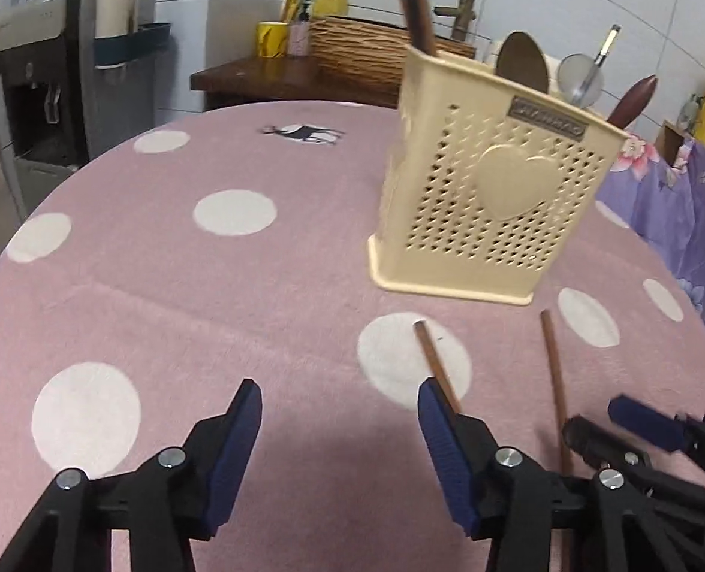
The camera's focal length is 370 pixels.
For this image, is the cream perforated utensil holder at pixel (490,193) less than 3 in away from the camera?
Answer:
no
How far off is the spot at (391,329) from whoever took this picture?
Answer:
9.0 in
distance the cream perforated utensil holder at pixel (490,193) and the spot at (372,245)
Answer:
4.2 in
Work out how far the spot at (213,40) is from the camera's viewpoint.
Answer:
26.7 in
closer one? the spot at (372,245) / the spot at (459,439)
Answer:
the spot at (459,439)
